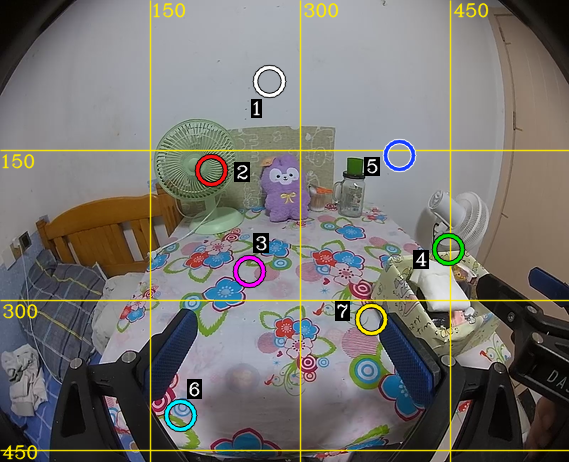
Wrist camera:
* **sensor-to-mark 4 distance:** 728 mm
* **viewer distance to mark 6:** 192 mm
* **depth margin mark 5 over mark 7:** 396 mm
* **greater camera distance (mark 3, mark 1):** mark 1
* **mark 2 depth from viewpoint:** 488 mm
